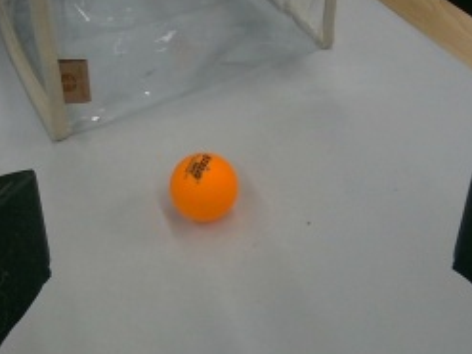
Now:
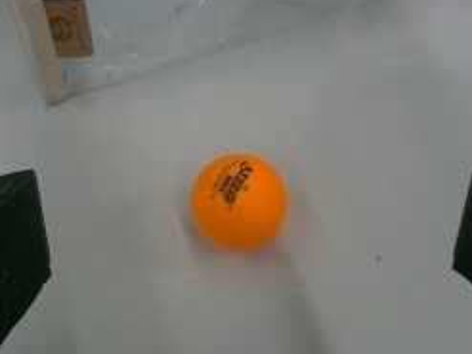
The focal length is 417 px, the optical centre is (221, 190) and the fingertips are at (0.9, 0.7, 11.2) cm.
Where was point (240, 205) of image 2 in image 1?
[205, 179]
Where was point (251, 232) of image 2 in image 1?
[214, 199]
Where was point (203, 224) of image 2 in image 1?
[179, 202]
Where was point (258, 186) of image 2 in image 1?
[217, 168]
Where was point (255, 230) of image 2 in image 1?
[216, 198]
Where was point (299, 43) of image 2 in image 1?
[238, 90]
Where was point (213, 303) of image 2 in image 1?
[190, 262]
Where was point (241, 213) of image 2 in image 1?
[206, 185]
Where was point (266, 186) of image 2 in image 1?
[222, 169]
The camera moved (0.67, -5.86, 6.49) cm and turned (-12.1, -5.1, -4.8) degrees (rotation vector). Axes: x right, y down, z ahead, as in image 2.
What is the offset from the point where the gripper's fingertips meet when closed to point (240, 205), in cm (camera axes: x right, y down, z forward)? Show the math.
Match in image 1: (205, 179)
Lens distortion: small
Corrected for the turn = (205, 179) rotated by (12.1, 5.1, 4.8) degrees = (247, 89)
Parallax in y = 89 − 205 = -116 px
Pixels from centre = 89 − 190 = -101 px
Depth = (focal length × move down − pixels from centre × move ahead) / parallax = (417 × (-5.86) − (-101) × 6.49) / (-116) = (-2443.62 − (-655.49)) / (-116) = -1788.13 / (-116) = 15.4 cm
Right of the camera = (x − centre x) × depth / focal length = (240 − 221) × 15.4 / 417 = 0.7 cm
Down from the camera = (y − centre y) × depth / focal length = (205 − 190) × 15.4 / 417 = 0.6 cm
From the fingertips = (right, down, depth) − fingertips = (0.7, 0.6, 15.4) − (0.9, 0.7, 11.2) = (-0.2, -0.1, 4.2) cm
If I closed now, would that point be between the fingertips? no
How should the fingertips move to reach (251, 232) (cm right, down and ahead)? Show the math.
Match in image 1: (214, 199)
Lens distortion: small
Corrected for the turn = (214, 199) rotated by (12.1, 5.1, 4.8) degrees = (254, 111)
Parallax in y = 111 − 232 = -121 px
Pixels from centre = 111 − 190 = -79 px
Depth = (focal length × move down − pixels from centre × move ahead) / parallax = (417 × (-5.86) − (-79) × 6.49) / (-121) = (-2443.62 − (-512.71)) / (-121) = -1930.91 / (-121) = 16.0 cm
Right of the camera = (x − centre x) × depth / focal length = (251 − 221) × 16.0 / 417 = 1.2 cm
Down from the camera = (y − centre y) × depth / focal length = (232 − 190) × 16.0 / 417 = 1.6 cm
From the fingertips = (right, down, depth) − fingertips = (1.2, 1.6, 16.0) − (0.9, 0.7, 11.2) = (0.3, 0.9, 4.8) cm
If I closed now, would that point be between the fingertips? no
